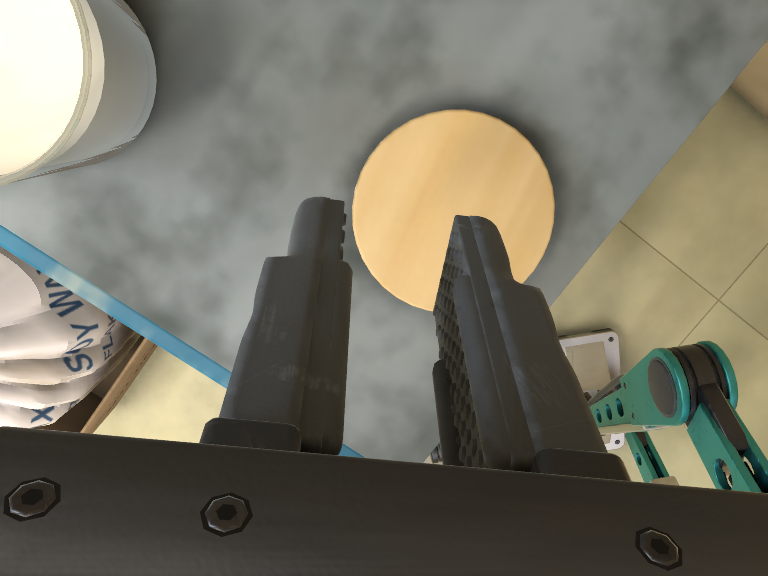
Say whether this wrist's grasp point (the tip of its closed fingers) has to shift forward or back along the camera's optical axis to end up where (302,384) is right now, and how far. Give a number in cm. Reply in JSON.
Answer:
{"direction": "back", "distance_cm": 6.4}

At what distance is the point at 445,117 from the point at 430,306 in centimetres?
7.1

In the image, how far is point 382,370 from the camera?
25.9cm

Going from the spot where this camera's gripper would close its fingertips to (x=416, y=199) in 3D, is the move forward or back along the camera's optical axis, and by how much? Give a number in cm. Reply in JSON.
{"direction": "forward", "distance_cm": 7.8}

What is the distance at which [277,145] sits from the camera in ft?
0.771

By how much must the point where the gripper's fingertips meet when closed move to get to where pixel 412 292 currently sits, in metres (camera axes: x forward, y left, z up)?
(0.087, -0.009, -0.009)

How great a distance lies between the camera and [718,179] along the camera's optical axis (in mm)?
959

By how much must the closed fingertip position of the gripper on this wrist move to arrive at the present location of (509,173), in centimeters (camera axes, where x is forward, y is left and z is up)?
(7.8, -4.5, 3.5)

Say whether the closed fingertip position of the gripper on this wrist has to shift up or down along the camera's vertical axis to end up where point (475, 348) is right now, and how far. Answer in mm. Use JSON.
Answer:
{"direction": "down", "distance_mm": 18}

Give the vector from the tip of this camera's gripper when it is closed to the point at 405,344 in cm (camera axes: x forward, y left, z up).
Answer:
(10.4, -0.7, -3.1)

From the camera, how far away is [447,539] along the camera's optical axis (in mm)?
60

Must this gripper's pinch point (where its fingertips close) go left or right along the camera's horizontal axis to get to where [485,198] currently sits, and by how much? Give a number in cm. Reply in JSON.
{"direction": "right", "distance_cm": 3.6}

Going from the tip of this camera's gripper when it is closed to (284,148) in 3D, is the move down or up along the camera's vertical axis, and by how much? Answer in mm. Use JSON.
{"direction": "up", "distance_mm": 45}

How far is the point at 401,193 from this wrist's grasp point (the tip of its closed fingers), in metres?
0.082

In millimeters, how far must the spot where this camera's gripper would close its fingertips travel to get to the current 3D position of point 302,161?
99

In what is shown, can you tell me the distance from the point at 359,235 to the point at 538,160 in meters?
0.072

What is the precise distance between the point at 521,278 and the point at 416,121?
0.072 meters

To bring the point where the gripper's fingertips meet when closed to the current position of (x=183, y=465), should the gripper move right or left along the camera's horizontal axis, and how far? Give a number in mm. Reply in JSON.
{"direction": "left", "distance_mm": 22}

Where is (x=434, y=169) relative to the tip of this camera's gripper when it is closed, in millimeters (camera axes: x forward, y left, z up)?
(76, -17, 36)

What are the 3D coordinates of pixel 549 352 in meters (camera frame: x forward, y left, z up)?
(0.105, -0.028, -0.011)
